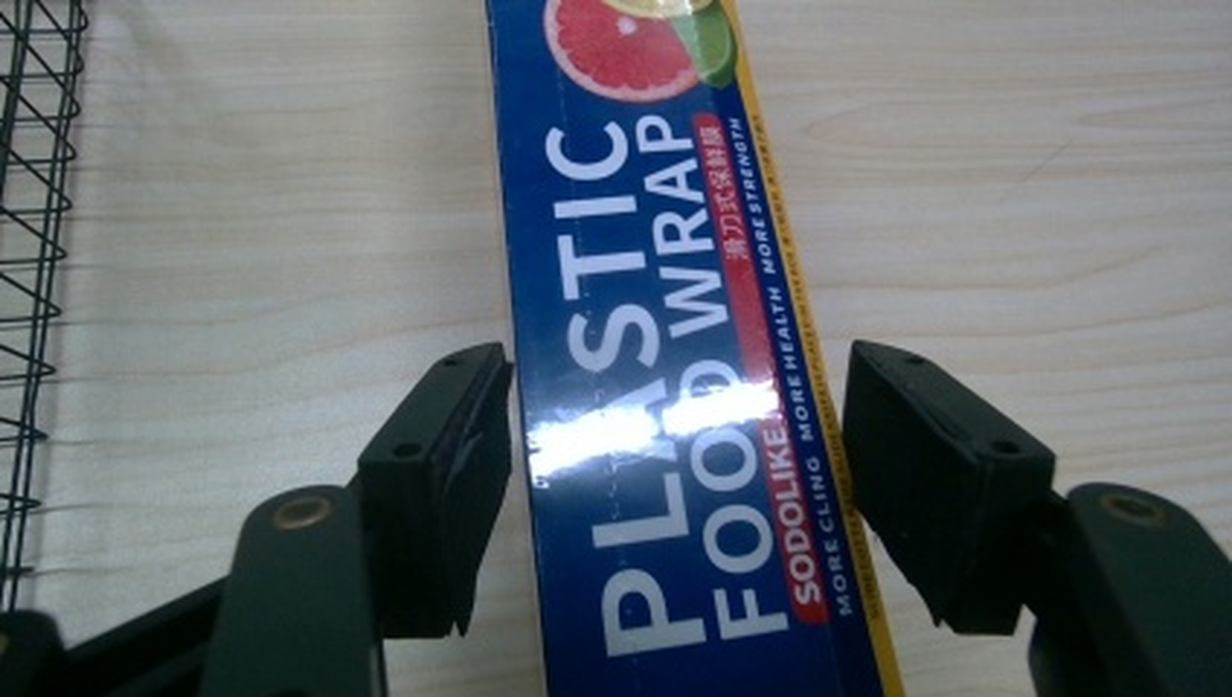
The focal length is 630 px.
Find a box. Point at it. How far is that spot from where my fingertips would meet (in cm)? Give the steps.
Where the fingertips would meet: at (673, 384), depth ≈ 11.2 cm
Box: at (707, 585), depth ≈ 8.7 cm
Ahead = object depth − fingertip depth = 8.7 − 11.2 = -2.5 cm
Right of the fingertips ≈ 0.2 cm
Down from the fingertips ≈ 2.6 cm
Straight-line distance = √(ahead² + right² + down²) = √((-2.5)² + 0.2² + 2.6²) = 3.6 cm
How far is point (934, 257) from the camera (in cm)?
18.0
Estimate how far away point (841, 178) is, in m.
0.184
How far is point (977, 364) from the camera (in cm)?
17.0
